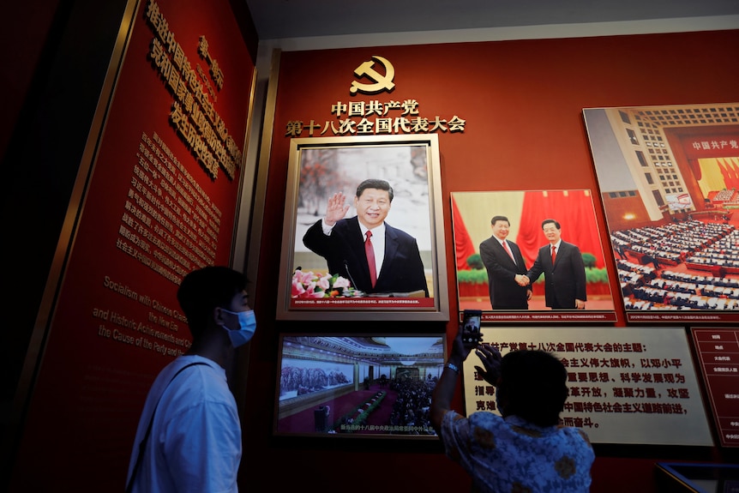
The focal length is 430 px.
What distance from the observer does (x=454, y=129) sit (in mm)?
3014

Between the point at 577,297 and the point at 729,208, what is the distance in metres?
1.14

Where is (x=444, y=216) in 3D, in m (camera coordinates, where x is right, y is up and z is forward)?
(0.48, 0.19, 2.75)

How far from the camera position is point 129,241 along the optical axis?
64.5 inches

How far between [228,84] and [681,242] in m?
2.97

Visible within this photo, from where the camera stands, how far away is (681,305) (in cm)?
243

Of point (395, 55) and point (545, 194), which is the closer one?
point (545, 194)

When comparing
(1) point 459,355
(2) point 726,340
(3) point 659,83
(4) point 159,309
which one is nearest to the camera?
(1) point 459,355

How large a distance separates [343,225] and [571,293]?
4.61ft

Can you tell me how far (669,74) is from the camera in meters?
3.08

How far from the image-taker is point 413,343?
2418 millimetres

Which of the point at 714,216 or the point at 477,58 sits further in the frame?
the point at 477,58

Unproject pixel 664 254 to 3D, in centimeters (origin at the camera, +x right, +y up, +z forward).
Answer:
(176, -5, 255)

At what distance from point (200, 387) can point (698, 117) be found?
3.40 m

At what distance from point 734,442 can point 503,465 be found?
182 centimetres

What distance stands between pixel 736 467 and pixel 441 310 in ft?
5.08

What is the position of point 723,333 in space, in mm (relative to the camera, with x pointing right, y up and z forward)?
(1942, -476, 2359)

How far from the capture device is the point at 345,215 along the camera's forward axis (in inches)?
107

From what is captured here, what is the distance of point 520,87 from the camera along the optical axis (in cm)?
313

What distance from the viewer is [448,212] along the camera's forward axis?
276 centimetres

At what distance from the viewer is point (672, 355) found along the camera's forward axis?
7.64 feet

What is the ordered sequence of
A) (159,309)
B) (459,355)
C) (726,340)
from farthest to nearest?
(726,340) > (159,309) > (459,355)

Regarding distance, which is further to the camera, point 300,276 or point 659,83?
point 659,83
